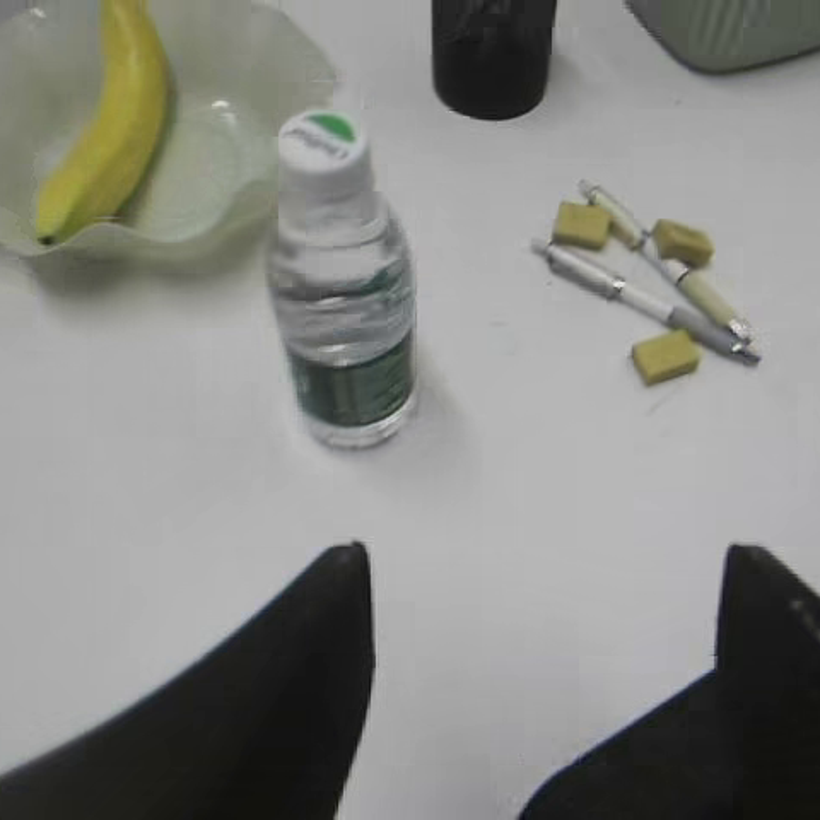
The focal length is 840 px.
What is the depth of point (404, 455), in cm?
41.3
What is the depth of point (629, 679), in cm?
36.6
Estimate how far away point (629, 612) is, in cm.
38.2
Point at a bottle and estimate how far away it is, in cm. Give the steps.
Pixel: (340, 291)
Edges: (268, 289), (411, 267)
Size in the image = sqrt((411 - 268)^2 + (289 - 267)^2) = 145 px
Real size: about 5.6 cm
Distance = focal length * real size / size in the image = 840 * 5.6 / 145 = 32.4 cm
